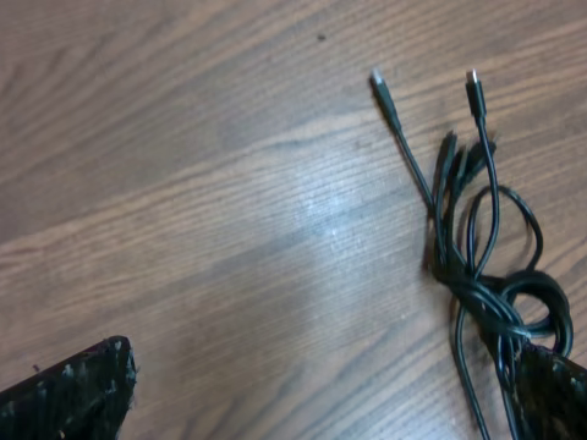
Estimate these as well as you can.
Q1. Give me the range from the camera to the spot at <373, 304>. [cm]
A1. about 28.8 centimeters

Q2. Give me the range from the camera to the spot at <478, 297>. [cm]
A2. about 23.7 centimeters

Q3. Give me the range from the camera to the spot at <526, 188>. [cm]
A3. about 29.8 centimeters

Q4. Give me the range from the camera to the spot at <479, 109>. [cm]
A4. about 24.7 centimeters

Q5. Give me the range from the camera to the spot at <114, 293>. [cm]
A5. about 29.0 centimeters

